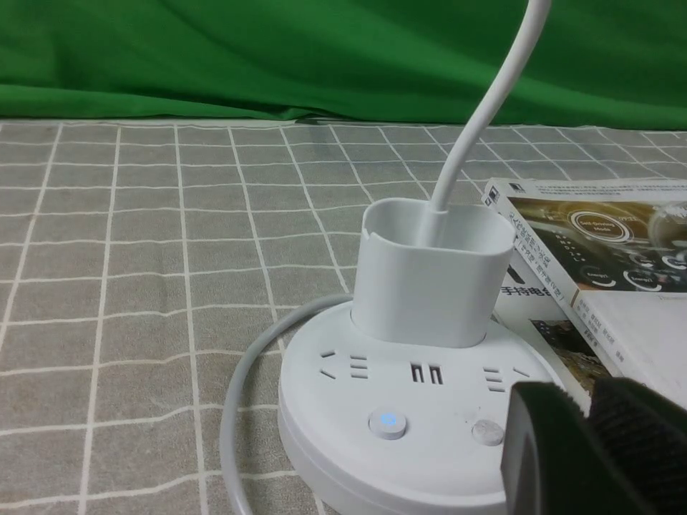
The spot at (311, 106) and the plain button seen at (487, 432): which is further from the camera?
The spot at (311, 106)
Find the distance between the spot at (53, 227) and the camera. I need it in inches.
16.6 inches
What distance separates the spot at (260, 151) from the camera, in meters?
0.559 meters
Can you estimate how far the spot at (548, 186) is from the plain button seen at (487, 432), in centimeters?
24.9 centimeters
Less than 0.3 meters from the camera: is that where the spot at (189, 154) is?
No
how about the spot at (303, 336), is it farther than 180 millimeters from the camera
Yes
